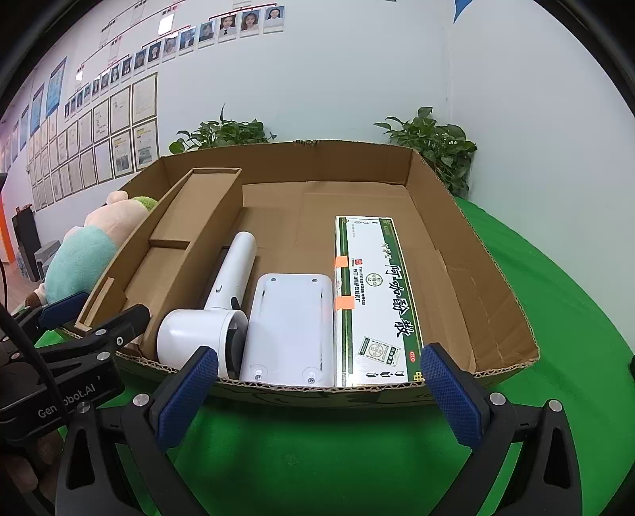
Prompt: How much distance lies between the green-and-white carton at pixel (377, 298) and the dryer at pixel (214, 318), point to point?
Response: Straight line: 0.118 m.

Prompt: What's the as-the-crow-flies distance from the surface at (345, 178) to the surface at (511, 312)?
Response: About 0.322 m apart.

Prompt: Does the dryer at pixel (214, 318) lie farther from the camera than the green-and-white carton at pixel (377, 298)?
Response: No

Prompt: How far away from the viewer does the surface at (304, 391) sit?
Response: Looks like 0.111 m.

